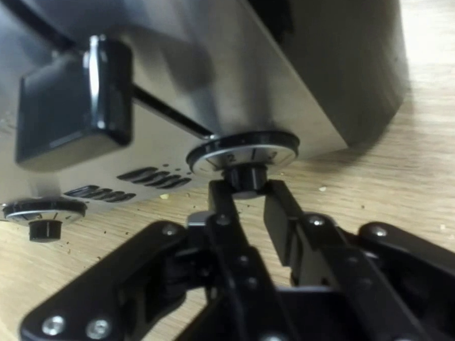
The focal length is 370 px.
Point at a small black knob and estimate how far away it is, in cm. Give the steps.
Pixel: (45, 228)
Opposite edges: (29, 230), (60, 230)
Span in the image = 60 − 29 = 31 px
Actual span ≈ 1.8 cm
Depth = focal length × actual span / span in the image = 370 × 1.8 / 31 = 21.5 cm
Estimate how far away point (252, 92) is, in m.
0.111
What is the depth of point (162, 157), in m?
0.160
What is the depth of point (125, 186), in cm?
19.8
